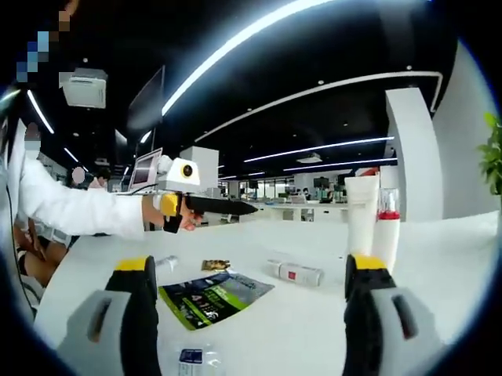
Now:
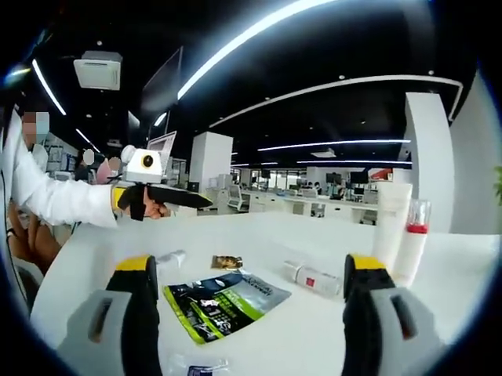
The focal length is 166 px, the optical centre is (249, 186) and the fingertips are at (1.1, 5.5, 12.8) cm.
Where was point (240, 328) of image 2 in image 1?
[227, 317]
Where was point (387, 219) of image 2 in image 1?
[357, 212]
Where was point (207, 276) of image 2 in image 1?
[197, 276]
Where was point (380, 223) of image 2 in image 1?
[351, 217]
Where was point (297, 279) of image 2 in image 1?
[280, 274]
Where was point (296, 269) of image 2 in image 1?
[278, 265]
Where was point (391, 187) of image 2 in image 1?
[359, 181]
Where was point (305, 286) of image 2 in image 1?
[287, 279]
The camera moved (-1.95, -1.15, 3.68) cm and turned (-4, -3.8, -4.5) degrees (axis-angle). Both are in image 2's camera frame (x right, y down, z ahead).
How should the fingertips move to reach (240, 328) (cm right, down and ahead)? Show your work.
Same point in image 1: (227, 317)
Lens distortion: too large to triangulate
Depth by eye: about 14.1 cm
Right of the camera: about -1.1 cm
Down from the camera: about 16.7 cm
From the fingertips = (right, down, depth) - fingertips = (-1.1, 16.7, 14.1) - (1.1, 5.5, 12.8) = (-2.2, 11.2, 1.3) cm
Between the fingers? no
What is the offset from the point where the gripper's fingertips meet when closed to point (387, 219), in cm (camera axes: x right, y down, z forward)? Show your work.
Same point in image 1: (357, 212)
Lens distortion: too large to triangulate
Depth by eye: about 17.3 cm
Right of the camera: about 19.9 cm
Down from the camera: about 4.7 cm
From the fingertips = (right, down, depth) - fingertips = (19.9, 4.7, 17.3) - (1.1, 5.5, 12.8) = (18.8, -0.8, 4.5) cm
Between the fingers? no
